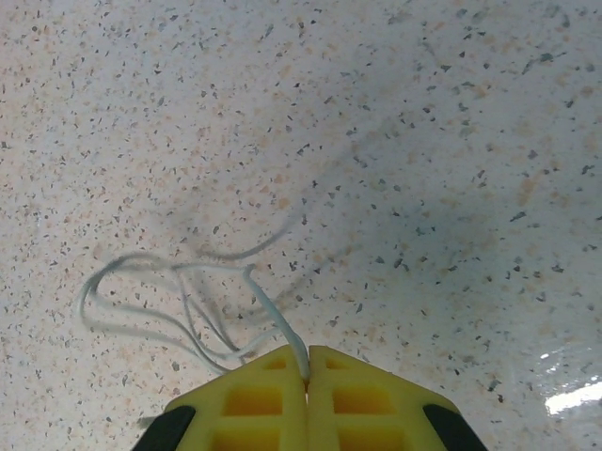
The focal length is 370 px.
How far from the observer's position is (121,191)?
0.16 metres

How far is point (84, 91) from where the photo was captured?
166mm

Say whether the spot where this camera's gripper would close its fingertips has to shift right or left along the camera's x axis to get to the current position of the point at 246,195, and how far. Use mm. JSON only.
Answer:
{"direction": "left", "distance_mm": 22}

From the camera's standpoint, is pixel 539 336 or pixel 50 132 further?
pixel 50 132

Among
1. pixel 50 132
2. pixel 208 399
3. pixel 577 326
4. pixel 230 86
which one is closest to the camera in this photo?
pixel 208 399

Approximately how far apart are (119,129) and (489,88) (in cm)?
14.4

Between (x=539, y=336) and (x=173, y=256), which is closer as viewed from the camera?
(x=539, y=336)

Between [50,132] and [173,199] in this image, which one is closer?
[173,199]

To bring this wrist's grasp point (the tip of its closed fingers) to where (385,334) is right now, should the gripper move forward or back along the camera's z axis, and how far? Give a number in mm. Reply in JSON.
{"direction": "forward", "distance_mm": 28}

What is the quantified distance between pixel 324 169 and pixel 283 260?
3.5cm

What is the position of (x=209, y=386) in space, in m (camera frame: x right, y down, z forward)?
(-0.018, 0.030, 0.070)

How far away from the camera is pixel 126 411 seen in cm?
15.9

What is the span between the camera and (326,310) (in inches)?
5.02

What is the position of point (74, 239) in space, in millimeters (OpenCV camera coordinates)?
(-105, 5, 169)

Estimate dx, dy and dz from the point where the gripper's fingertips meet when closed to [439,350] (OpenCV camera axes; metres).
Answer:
(0.042, 0.004, 0.022)

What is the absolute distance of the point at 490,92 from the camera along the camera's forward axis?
11.0cm

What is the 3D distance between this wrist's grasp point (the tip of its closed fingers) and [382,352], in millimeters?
38

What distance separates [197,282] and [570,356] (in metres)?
0.13

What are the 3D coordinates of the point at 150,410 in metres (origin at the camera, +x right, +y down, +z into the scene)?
(-0.064, 0.077, 0.154)

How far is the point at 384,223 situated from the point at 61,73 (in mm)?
164

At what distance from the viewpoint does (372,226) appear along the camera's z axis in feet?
0.40

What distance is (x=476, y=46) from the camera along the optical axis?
111mm

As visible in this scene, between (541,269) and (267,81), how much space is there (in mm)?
109

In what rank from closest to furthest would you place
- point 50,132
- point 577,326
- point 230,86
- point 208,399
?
point 208,399, point 577,326, point 230,86, point 50,132

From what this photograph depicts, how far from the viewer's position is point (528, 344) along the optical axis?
0.350 feet

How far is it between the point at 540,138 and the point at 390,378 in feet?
0.27

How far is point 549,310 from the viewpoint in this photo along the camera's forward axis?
10.5 cm
